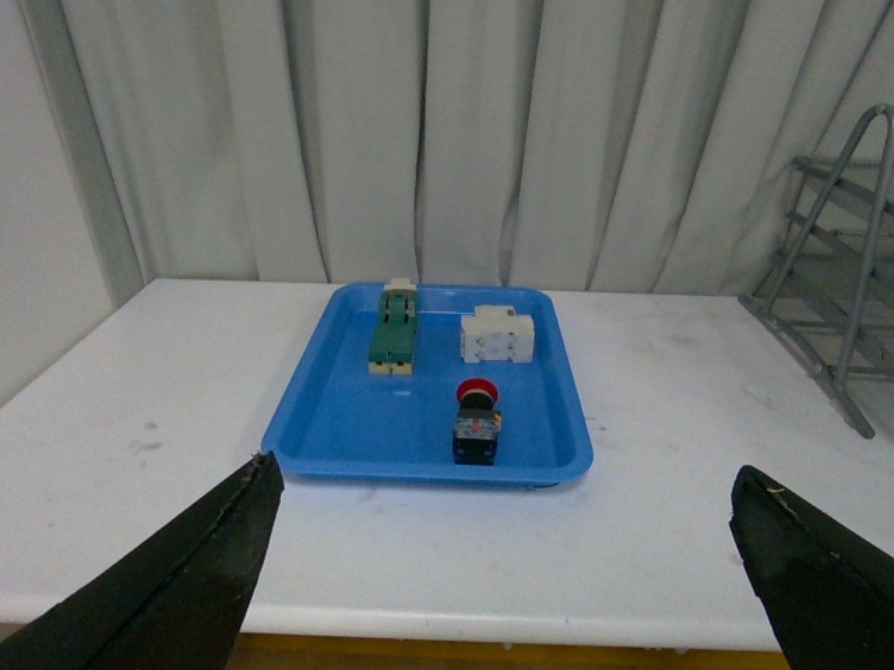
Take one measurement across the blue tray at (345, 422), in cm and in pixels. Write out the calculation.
Physical size ~ 26.3 cm
Edge pixels: (291, 378), (575, 388)
Size in the image = sqrt((575 - 291)**2 + (388 - 378)**2) = 284 px
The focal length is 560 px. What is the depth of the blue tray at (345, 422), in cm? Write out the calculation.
Depth = focal length * physical size / size in the image = 560 * 26.3 / 284 = 51.9 cm
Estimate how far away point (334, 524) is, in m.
0.417
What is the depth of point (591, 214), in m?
0.681
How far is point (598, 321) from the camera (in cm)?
68.8
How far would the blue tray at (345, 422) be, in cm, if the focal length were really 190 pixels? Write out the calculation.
Depth = focal length * physical size / size in the image = 190 * 26.3 / 284 = 17.6 cm
